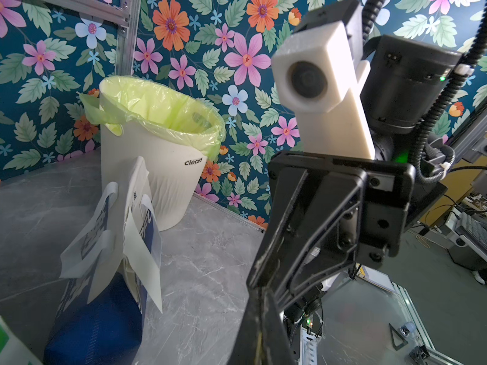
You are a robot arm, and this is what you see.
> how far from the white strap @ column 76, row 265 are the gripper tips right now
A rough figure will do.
0.32 metres
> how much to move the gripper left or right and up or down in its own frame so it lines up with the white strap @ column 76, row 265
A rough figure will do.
left: 0.26 metres / down: 0.13 metres
